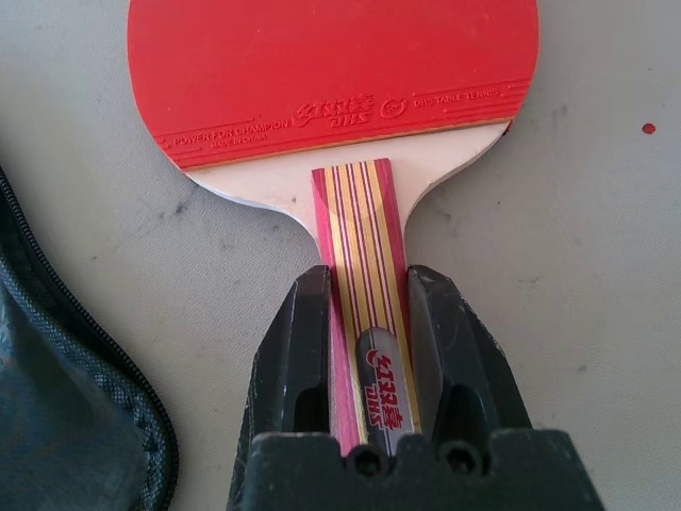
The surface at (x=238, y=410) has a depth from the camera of 138 mm.
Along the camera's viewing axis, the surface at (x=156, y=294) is 153 mm out.
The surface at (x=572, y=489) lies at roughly 55 mm from the camera.
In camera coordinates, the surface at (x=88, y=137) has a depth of 175 mm.
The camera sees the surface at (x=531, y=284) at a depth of 137 mm.
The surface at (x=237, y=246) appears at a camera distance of 154 mm.
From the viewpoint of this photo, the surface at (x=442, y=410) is 81 mm away.
